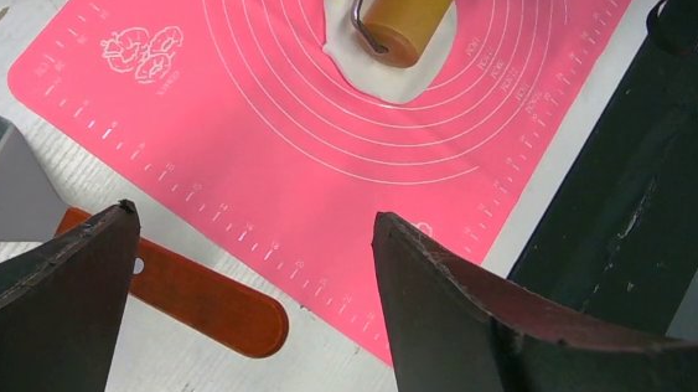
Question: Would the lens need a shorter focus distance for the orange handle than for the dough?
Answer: yes

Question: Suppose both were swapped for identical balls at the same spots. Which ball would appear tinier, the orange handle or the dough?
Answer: the dough

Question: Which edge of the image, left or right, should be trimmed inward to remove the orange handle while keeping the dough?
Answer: left

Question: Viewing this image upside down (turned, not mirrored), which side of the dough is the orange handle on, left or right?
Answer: right

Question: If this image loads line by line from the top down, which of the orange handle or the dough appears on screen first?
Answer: the dough

